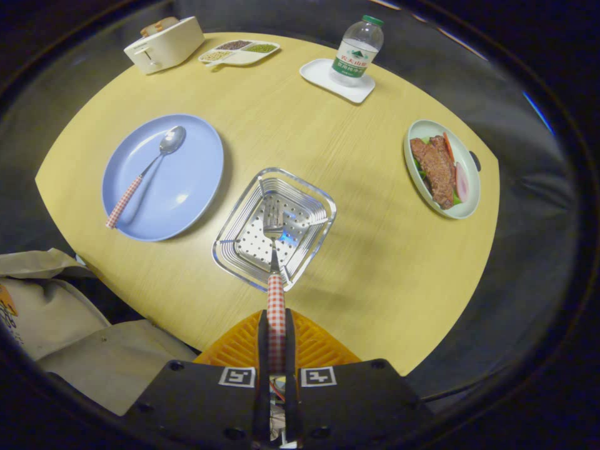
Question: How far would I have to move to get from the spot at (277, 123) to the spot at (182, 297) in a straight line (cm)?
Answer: About 34 centimeters.

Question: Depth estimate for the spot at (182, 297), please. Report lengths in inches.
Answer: About 10 inches.

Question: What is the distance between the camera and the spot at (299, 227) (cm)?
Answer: About 26 centimeters.

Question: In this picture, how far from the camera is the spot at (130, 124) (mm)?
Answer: About 248 millimeters.

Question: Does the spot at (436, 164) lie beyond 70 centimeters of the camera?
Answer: No.

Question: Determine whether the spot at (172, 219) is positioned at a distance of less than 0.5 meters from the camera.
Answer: Yes.

